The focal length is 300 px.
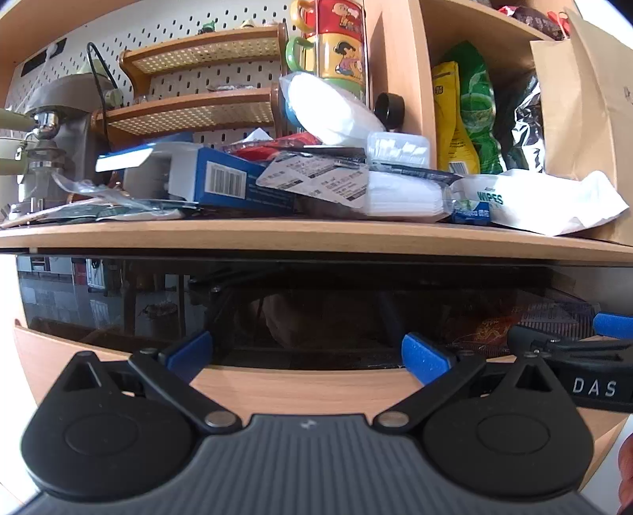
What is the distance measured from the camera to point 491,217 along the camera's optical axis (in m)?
0.246

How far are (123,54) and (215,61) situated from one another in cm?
17.7

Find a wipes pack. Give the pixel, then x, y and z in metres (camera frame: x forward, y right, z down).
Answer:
(546, 202), at (0.167, 0.186, -0.046)

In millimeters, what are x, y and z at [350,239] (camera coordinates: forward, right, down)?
(137, 20, -10)

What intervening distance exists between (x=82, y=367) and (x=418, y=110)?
12.52 inches

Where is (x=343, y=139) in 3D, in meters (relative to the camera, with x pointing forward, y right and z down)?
(0.220, 0.029, -0.098)

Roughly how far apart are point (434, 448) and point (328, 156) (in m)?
0.180

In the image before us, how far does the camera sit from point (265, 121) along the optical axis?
16.81 inches

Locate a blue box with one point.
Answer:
(222,182)

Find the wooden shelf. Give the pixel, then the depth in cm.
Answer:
[277, 232], 13.4 cm

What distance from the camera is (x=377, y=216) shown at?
0.178 meters

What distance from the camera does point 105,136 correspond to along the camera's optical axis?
367 mm

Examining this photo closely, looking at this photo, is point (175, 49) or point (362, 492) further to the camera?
point (175, 49)

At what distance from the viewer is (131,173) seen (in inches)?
5.70

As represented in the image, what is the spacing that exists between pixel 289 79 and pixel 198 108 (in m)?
0.173

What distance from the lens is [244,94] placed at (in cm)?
32.0

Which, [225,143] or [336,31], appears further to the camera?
[225,143]

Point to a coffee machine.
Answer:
(52, 131)

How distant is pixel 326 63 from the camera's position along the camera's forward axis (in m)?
0.317

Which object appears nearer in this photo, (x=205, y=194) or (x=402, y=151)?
(x=205, y=194)

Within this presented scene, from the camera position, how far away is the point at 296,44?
30.6cm
